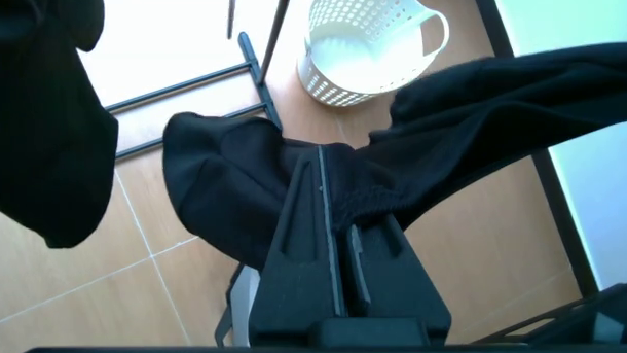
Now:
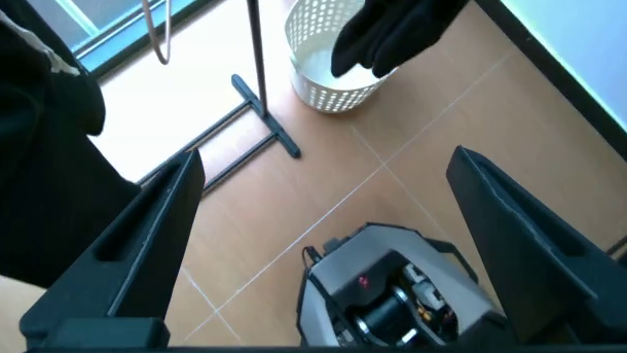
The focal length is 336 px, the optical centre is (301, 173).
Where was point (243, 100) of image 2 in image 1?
[243, 61]
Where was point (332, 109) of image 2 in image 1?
[326, 101]
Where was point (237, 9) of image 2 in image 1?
out of view
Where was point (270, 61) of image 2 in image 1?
[283, 31]
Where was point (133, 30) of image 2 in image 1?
out of view
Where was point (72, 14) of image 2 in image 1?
out of view
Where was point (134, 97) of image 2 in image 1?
[132, 16]
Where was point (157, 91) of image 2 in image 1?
[159, 19]
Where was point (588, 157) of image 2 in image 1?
[532, 223]
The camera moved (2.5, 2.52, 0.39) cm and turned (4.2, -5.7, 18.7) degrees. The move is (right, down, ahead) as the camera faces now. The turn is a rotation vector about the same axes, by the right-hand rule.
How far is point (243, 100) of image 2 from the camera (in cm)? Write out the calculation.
In image 1: (243, 61)
Lens distortion: small
Without the rotation = (243, 61) rotated by (-4.2, 5.7, -18.7) degrees = (250, 107)
Shift in x = 250 - 243 = 7 px, too small to triangulate
Estimated depth ≈ 131.0 cm
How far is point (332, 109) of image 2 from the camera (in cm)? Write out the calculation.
In image 1: (326, 101)
Lens distortion: small
Without the rotation = (326, 101) rotated by (-4.2, 5.7, -18.7) degrees = (338, 116)
Shift in y = 116 - 109 = 7 px, too small to triangulate
Estimated depth ≈ 125.3 cm
